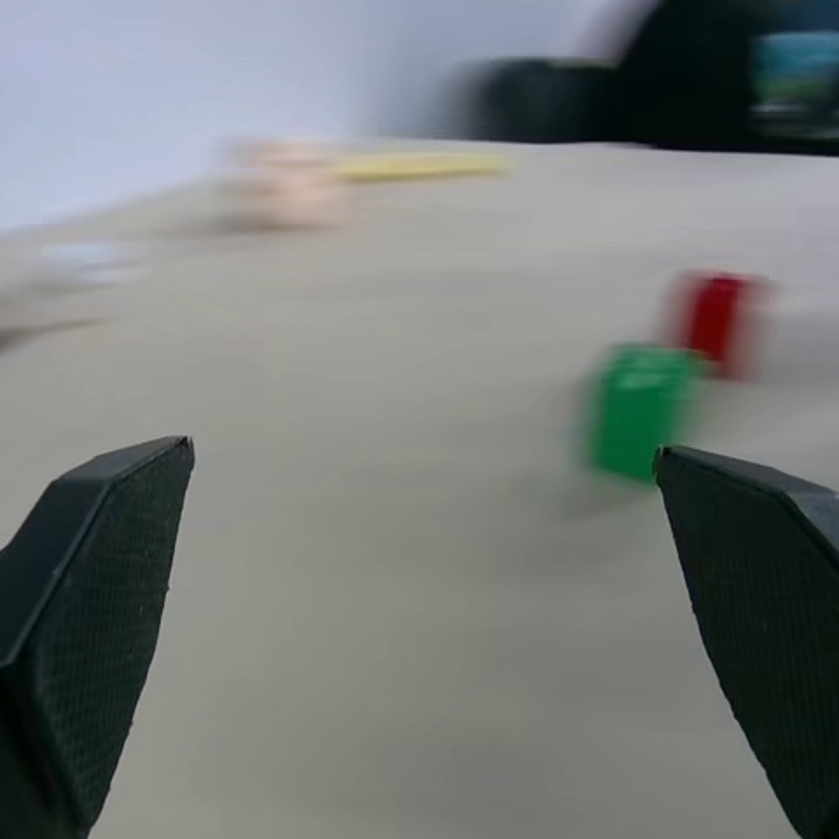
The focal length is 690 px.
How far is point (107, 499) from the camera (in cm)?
7.2
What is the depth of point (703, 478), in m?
0.090
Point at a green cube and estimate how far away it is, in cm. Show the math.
Position in the image: (647, 380)
Opposite edges: (617, 472), (659, 346)
Size in pixels = sqrt((659 - 617)^2 + (472 - 346)^2) = 133 px
Physical size: about 4.9 cm
Depth = focal length * physical size / size in pixels = 690 * 4.9 / 133 = 25.4 cm
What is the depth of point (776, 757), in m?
0.072
